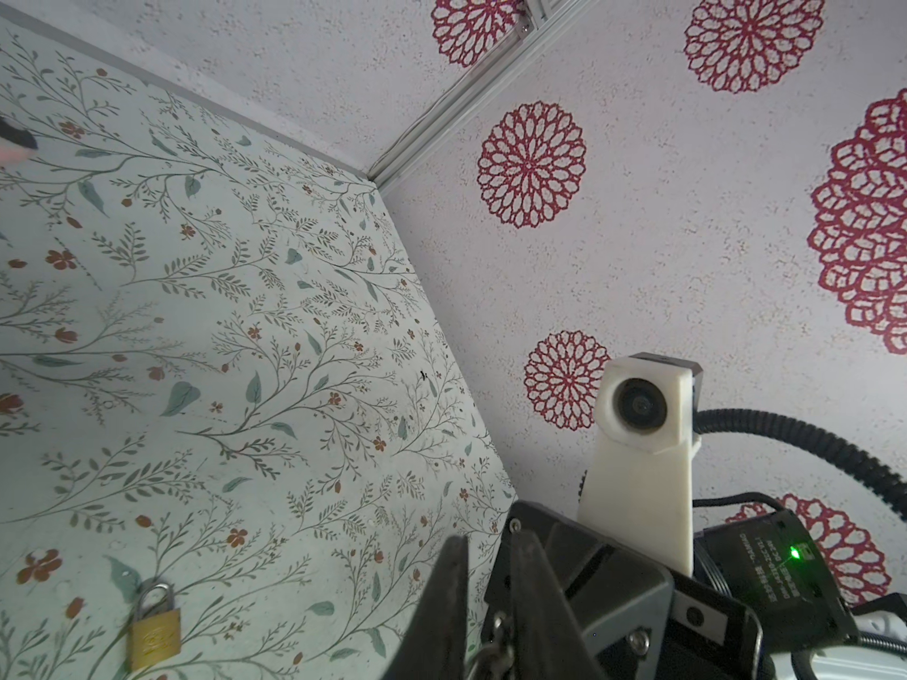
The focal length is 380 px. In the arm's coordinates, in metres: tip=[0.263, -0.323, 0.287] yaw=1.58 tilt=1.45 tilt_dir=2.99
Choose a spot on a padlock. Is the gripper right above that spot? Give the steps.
Padlock: at (154, 629)
Going straight down, the gripper lands: below the picture
Offset right in the picture ~ 0.021 m
Offset up in the picture ~ 0.039 m
Picture right, in the arm's axes = (cos(yaw), sin(yaw)) = (cos(1.58), sin(1.58)) = (-0.009, 1.000)
Picture up, in the arm's axes = (-sin(yaw), cos(yaw)) = (-1.000, -0.009)
Move = offset right * picture right + offset up * picture up = 0.021 * (-0.009, 1.000) + 0.039 * (-1.000, -0.009) = (-0.039, 0.021) m
Goal = tip + move = (0.263, -0.323) + (-0.039, 0.021) = (0.224, -0.302) m
Distance to move = sqrt((-0.039)**2 + 0.021**2) = 0.044 m
Lined up (within 0.02 m)? 0.044 >= 0.02, so no
